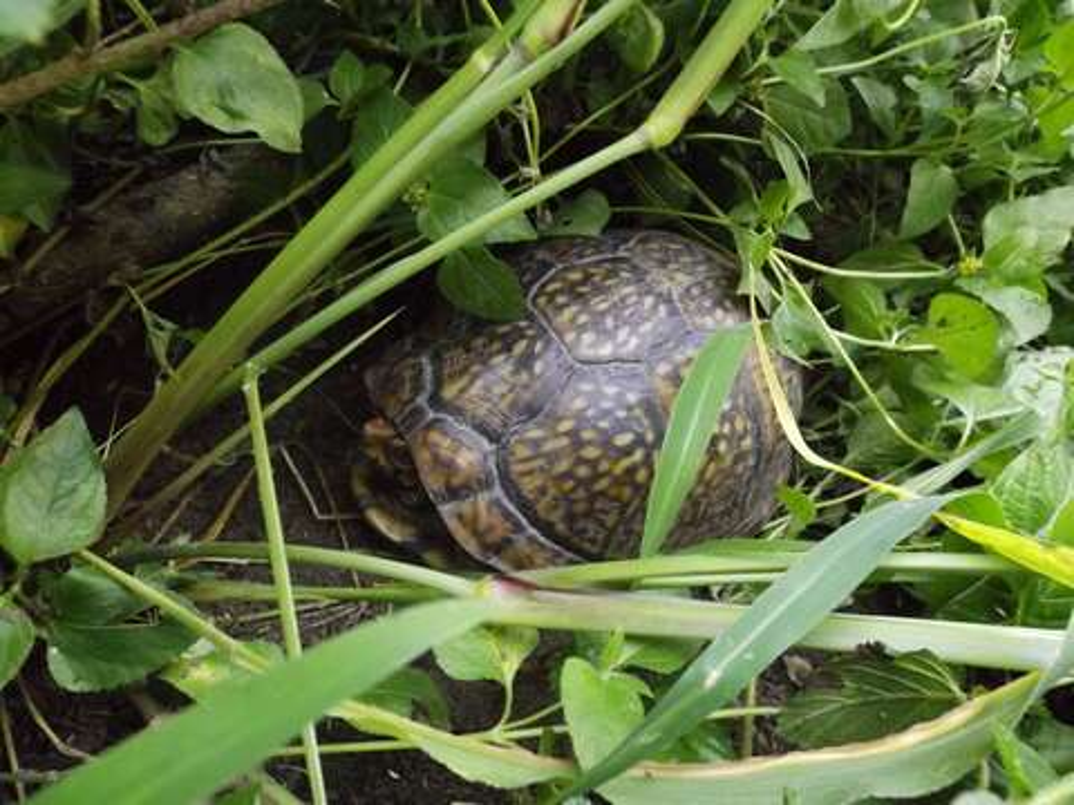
The estimated length of the long green grass blade at (692,430) is 6 cm.
The width across the turtle shell works out to 12 cm.
Weighing the broad green leaf at (768,627) against the turtle shell for camera distance, the nearer is the broad green leaf.
